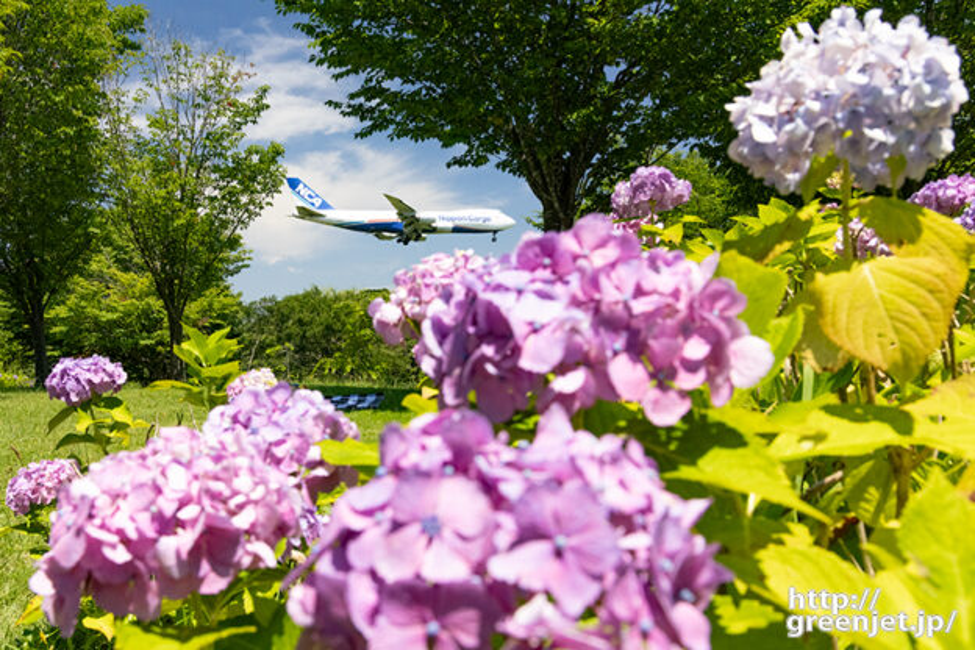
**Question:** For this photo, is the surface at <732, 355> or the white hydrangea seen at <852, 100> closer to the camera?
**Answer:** the surface at <732, 355>

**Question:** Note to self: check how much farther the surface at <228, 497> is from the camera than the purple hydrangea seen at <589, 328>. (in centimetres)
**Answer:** approx. 10.7 cm

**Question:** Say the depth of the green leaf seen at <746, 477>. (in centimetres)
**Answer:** approx. 37.1 cm

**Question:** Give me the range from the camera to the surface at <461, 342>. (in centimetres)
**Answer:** approx. 40.7 cm

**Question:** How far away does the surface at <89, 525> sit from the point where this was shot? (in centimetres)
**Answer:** approx. 44.9 cm

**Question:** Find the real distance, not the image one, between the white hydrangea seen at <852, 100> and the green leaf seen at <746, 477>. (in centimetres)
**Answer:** approx. 29.6 cm

